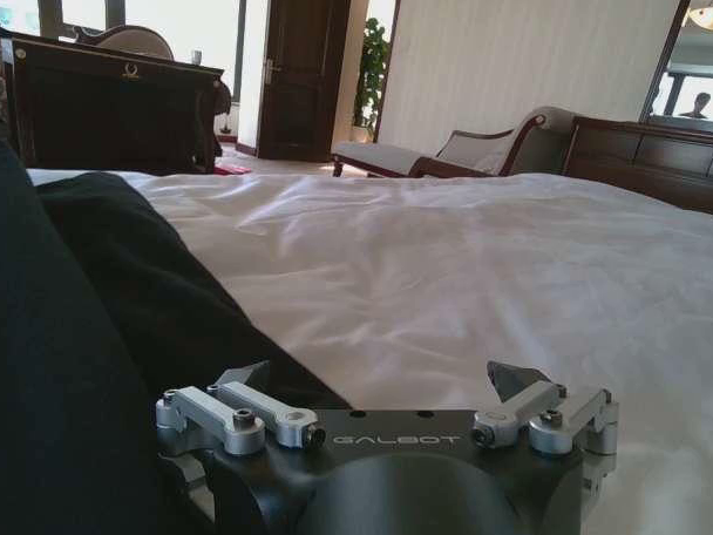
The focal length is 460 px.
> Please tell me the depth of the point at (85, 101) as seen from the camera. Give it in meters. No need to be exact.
2.7
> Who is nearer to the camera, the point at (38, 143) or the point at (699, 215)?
point at (699, 215)
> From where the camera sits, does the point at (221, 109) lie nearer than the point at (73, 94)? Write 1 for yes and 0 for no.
0
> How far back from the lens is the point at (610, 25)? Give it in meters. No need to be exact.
3.0
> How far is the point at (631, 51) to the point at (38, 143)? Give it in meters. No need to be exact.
3.7
